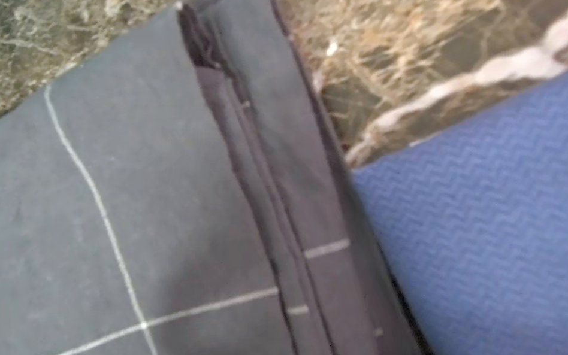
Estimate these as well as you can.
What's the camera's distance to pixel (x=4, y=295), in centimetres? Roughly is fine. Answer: 12 cm.
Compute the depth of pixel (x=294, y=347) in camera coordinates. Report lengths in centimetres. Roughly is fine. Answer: 10 cm.
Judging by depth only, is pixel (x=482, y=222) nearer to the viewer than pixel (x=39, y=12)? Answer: Yes.
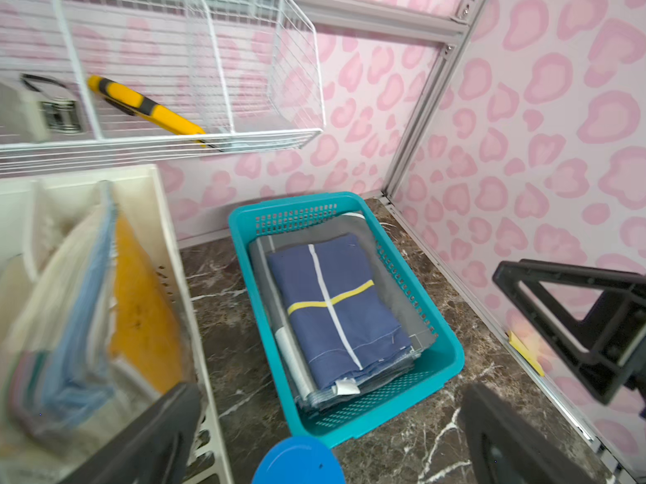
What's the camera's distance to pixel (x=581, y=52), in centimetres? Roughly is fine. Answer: 41 cm.
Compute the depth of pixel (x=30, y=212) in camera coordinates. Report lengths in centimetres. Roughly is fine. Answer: 20 cm.
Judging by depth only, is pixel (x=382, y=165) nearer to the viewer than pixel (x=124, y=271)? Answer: No.
